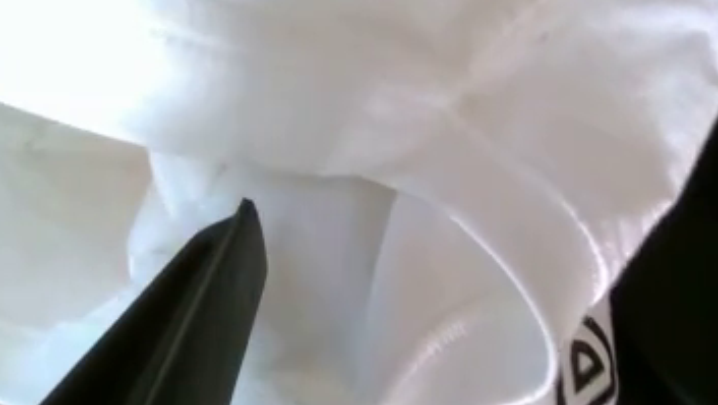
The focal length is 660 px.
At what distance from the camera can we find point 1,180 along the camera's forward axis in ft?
0.750

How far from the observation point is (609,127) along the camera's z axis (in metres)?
0.158

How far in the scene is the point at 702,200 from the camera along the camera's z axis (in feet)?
0.862

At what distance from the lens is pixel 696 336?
229 mm

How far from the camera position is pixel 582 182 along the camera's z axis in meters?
0.161

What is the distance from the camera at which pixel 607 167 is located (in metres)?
0.159

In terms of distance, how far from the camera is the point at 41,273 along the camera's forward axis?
23.0 centimetres
